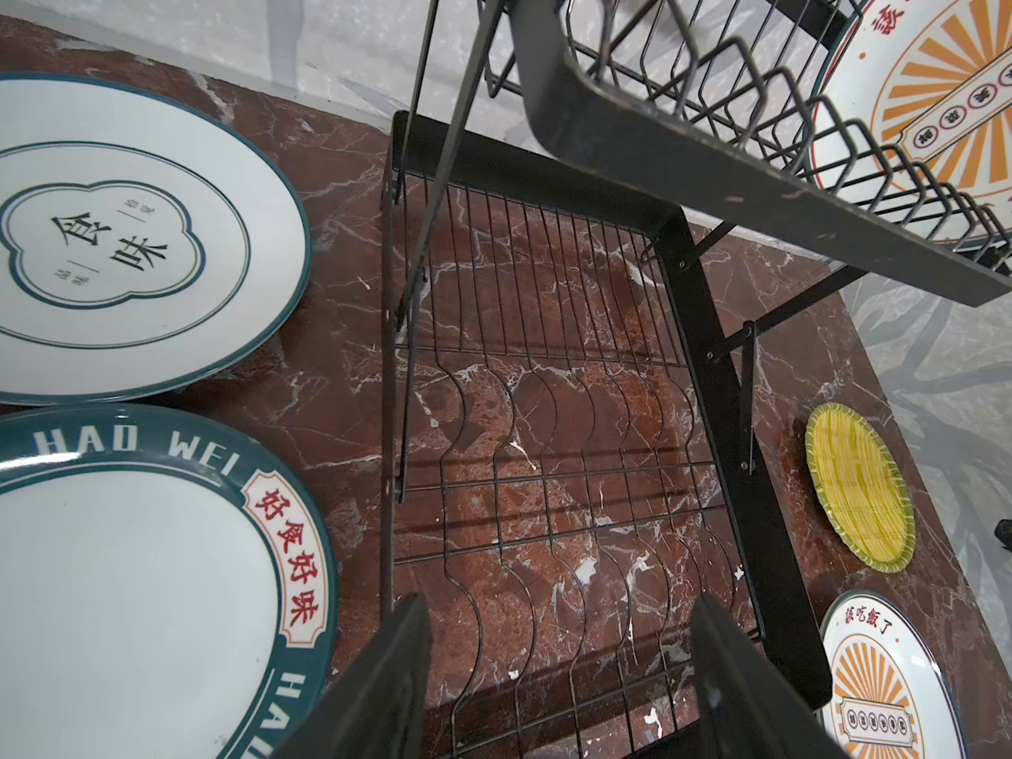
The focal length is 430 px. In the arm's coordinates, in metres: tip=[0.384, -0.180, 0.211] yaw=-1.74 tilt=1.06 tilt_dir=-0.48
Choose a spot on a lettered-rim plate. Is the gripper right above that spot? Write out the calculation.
Lettered-rim plate: at (126, 592)
Spot straight below the gripper: (403, 630)
Error right in the picture ≈ -0.127 m
Error up in the picture ≈ 0.014 m
Picture right, in the arm's axes = (cos(yaw), sin(yaw)) = (cos(-1.74), sin(-1.74)) = (-0.168, -0.986)
Picture up, in the arm's axes = (-sin(yaw), cos(yaw)) = (0.986, -0.168)
Move = error right × picture right + error up × picture up = -0.127 × (-0.168, -0.986) + 0.014 × (0.986, -0.168) = (0.035, 0.123) m
New position = tip + move = (0.384, -0.180) + (0.035, 0.123) = (0.419, -0.057) m
Distance to move = √(0.035² + 0.123²) = 0.128 m
Lined up (within 0.02 m)? 0.128 ≥ 0.02, so no
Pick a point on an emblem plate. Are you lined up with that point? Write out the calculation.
Emblem plate: at (113, 243)
Spot straight below the gripper: (403, 630)
Error right in the picture ≈ -0.197 m
Error up in the picture ≈ 0.184 m
Picture right, in the arm's axes = (cos(yaw), sin(yaw)) = (cos(-1.74), sin(-1.74)) = (-0.168, -0.986)
Picture up, in the arm's axes = (-sin(yaw), cos(yaw)) = (0.986, -0.168)
Move = error right × picture right + error up × picture up = -0.197 × (-0.168, -0.986) + 0.184 × (0.986, -0.168) = (0.215, 0.163) m
New position = tip + move = (0.384, -0.180) + (0.215, 0.163) = (0.599, -0.017) m
Distance to move = √(0.215² + 0.163²) = 0.270 m
Lined up (within 0.02 m)? 0.270 ≥ 0.02, so no
